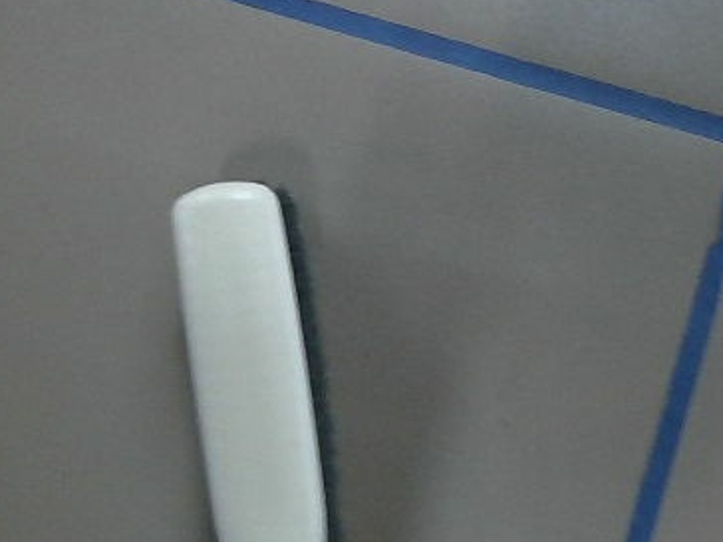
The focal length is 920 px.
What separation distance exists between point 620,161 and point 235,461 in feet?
0.62

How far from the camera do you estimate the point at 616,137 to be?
36.2cm

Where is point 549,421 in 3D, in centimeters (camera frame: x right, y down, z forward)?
(7.4, 6.0, 36.1)

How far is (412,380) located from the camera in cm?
36.9

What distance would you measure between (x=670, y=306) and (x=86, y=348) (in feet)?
0.78

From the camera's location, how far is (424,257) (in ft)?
1.21

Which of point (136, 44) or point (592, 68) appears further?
point (136, 44)

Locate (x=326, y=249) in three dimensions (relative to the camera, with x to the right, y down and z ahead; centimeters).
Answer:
(-1.4, -0.9, 37.5)

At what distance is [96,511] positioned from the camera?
1.262 ft

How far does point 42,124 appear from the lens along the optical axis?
15.46 inches

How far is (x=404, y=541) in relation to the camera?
1.204ft

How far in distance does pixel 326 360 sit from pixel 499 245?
8.4cm

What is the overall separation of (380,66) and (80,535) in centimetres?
22.7

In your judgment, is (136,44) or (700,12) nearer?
(700,12)

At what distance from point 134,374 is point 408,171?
13.9 centimetres

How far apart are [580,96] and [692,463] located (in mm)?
152

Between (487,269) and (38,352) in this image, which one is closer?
(487,269)

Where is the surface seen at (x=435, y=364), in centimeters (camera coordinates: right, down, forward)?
(3.0, 3.7, 36.8)

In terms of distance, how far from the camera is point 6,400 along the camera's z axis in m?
0.39

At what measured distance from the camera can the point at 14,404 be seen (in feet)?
1.28

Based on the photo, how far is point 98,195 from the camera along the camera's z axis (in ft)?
1.27
